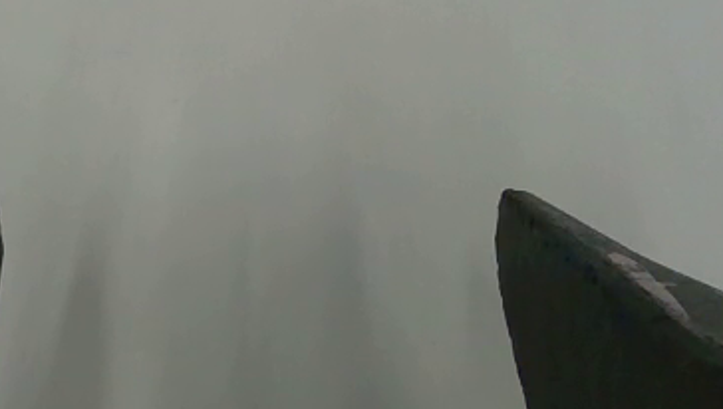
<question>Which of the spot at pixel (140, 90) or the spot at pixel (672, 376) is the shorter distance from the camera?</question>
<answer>spot at pixel (672, 376)</answer>
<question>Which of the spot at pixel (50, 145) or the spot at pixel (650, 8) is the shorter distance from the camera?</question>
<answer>spot at pixel (50, 145)</answer>
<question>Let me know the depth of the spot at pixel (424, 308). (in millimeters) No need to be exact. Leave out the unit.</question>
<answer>211</answer>
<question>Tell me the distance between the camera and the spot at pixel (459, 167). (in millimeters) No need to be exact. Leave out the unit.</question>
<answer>226</answer>
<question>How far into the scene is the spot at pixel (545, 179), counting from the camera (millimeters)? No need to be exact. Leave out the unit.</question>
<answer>228</answer>
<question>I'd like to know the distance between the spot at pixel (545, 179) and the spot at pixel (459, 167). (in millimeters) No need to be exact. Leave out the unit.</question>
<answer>22</answer>
